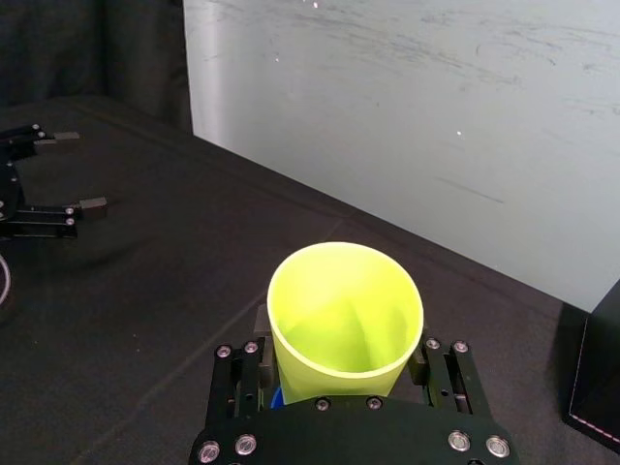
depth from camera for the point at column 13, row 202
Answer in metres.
0.268

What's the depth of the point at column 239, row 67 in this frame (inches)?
33.8

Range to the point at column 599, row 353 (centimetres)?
29.3

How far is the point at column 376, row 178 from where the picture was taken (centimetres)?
77.0

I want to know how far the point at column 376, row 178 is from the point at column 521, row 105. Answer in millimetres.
288

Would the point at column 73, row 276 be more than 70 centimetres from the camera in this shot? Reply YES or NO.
NO.

